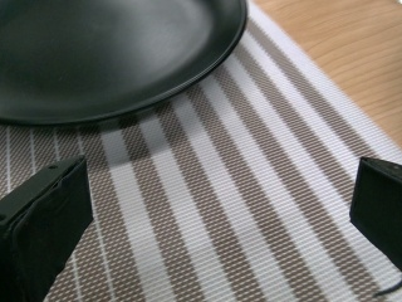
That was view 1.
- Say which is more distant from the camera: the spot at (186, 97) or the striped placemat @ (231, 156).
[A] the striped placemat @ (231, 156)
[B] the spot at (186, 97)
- B
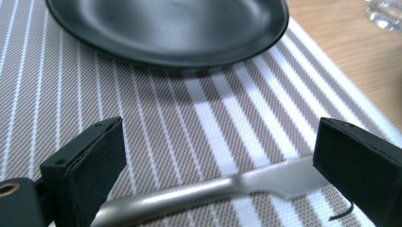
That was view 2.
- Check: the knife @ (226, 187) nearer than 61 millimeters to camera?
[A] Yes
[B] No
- B
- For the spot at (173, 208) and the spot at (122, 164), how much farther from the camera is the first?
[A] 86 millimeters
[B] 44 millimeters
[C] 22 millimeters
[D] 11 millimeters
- C
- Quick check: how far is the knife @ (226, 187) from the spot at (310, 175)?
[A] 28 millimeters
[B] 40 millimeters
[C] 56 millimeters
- C
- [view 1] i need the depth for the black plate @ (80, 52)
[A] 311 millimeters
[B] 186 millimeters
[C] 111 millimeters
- B
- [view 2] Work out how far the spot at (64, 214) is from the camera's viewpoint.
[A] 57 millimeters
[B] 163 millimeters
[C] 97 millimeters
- A
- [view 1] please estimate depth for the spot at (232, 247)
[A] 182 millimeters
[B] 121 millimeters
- B
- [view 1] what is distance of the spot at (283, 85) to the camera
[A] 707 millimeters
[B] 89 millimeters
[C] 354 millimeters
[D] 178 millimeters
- D
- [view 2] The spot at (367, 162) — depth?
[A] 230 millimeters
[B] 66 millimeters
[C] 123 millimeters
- B
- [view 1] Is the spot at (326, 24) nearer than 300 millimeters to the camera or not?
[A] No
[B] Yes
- B
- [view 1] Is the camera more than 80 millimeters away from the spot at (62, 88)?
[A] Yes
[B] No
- A
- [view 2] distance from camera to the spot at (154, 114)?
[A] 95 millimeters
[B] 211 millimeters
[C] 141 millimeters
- C
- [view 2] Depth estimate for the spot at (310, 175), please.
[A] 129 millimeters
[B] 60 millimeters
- A
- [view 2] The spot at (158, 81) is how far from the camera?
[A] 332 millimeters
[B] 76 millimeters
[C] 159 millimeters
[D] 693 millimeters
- C
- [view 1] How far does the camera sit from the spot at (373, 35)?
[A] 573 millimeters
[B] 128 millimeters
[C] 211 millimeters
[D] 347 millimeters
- C
